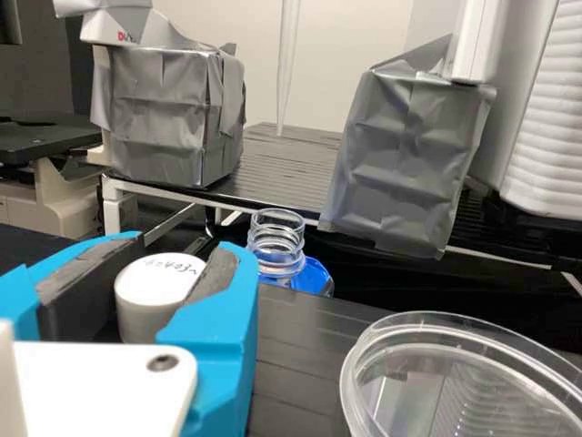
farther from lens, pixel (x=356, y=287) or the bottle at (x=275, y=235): Pixel (x=356, y=287)
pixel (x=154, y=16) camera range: 35.0 cm
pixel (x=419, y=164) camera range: 27.6 cm
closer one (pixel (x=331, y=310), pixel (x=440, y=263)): Pixel (x=331, y=310)
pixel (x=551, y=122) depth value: 23.9 cm
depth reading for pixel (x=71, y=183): 40.8 cm
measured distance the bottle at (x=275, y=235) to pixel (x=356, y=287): 30.9 cm
